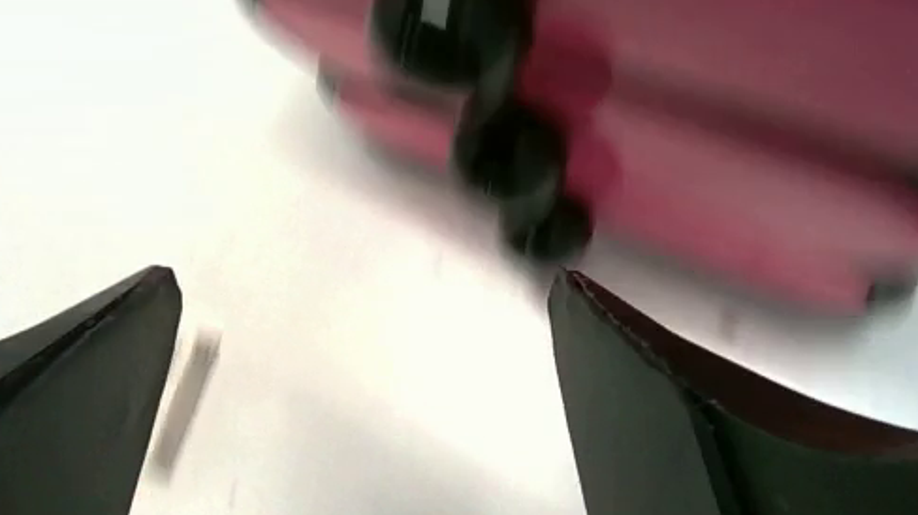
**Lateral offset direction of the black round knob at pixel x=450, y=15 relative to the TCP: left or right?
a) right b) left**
a

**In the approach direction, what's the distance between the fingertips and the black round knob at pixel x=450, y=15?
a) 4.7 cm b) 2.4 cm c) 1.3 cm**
b

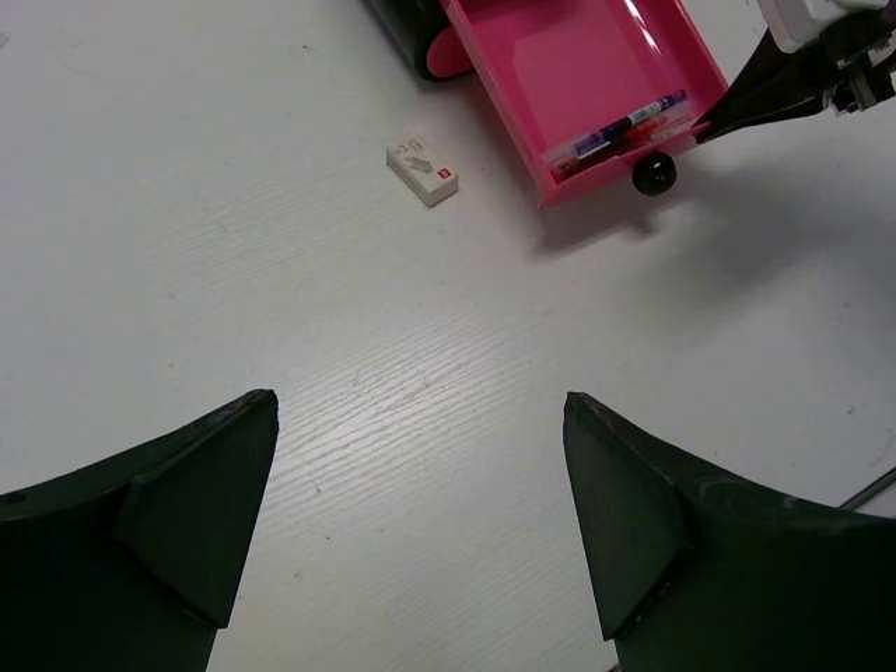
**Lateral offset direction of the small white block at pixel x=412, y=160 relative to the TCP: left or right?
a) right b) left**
b

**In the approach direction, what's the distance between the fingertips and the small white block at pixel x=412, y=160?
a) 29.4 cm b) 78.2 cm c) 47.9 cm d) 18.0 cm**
a

